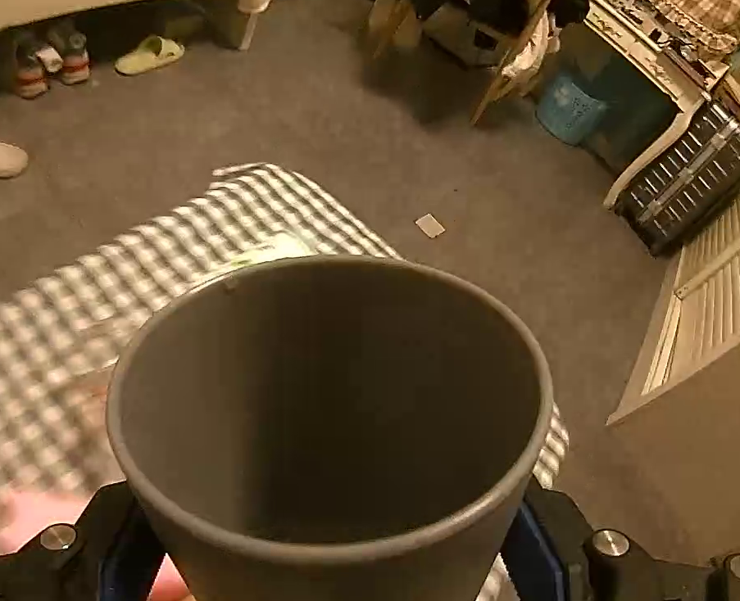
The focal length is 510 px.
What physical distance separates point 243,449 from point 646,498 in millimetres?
1442

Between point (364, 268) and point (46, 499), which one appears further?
point (46, 499)

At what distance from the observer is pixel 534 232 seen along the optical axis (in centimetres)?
166.4

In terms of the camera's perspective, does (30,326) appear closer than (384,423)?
No

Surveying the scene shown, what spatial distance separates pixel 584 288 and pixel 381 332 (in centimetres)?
166.6

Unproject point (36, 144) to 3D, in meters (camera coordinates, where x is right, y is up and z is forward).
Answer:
(-0.791, 0.380, 0.978)

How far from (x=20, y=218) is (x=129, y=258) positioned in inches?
29.97

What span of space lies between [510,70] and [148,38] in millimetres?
1215

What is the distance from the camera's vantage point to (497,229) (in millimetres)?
1575

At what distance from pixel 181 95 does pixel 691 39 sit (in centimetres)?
204.0

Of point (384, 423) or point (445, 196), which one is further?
point (445, 196)

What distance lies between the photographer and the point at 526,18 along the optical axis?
1.488 meters

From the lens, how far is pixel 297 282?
0.106m

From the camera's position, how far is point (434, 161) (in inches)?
64.33

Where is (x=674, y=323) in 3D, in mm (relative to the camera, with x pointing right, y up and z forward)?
(1066, -78, 1537)

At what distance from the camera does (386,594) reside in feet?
0.208

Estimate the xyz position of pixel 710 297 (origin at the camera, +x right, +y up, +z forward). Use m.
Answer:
(1.128, 0.013, 1.402)

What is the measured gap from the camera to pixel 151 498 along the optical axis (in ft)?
0.201

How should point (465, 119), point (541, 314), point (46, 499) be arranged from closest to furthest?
point (46, 499)
point (541, 314)
point (465, 119)

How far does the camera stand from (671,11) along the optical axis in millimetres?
1647

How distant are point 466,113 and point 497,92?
8.95 inches

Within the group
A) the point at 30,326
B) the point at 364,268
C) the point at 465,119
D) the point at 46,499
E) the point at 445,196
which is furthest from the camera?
the point at 465,119

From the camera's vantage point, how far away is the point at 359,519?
13.6 cm
